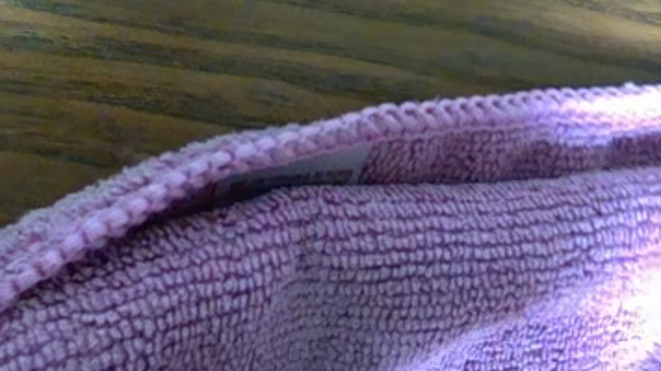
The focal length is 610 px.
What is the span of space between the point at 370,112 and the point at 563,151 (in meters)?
0.034

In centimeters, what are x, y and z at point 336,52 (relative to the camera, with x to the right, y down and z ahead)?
(0.1, -1.9, 8.8)

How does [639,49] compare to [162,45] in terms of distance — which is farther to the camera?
[639,49]

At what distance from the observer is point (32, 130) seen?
75mm

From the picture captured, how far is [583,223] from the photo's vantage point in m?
0.091

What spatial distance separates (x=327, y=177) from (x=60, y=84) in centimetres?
3.7

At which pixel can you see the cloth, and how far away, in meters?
(472,325), 0.088 meters

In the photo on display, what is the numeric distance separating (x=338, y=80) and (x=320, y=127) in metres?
0.011

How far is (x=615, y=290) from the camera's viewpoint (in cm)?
9.8

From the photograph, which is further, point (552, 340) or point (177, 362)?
point (552, 340)

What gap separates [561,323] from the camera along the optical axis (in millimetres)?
97

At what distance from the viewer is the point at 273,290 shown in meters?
0.074

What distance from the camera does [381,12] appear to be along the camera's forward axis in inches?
3.54

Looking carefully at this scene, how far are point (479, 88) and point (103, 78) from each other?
0.186 ft

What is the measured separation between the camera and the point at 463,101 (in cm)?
9.2

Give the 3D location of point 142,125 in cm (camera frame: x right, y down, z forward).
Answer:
(-2.5, -0.8, 8.0)

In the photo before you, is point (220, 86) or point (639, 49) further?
point (639, 49)

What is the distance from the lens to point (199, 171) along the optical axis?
7.4 cm
